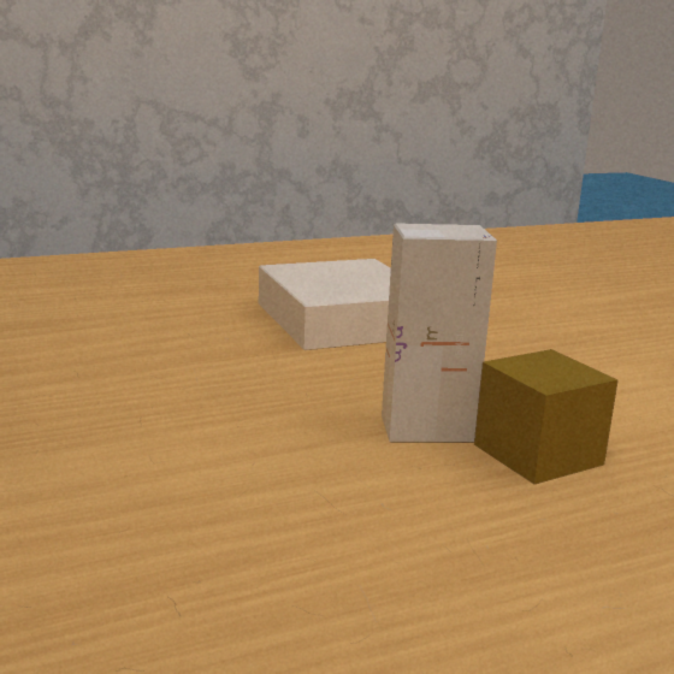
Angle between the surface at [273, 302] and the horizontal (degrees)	90
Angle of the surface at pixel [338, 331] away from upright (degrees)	0
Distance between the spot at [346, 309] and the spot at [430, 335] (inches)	5.3
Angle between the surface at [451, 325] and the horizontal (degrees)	90
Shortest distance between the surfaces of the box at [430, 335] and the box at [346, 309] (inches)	3.9
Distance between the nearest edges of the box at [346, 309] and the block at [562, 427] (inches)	5.2
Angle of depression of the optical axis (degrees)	19
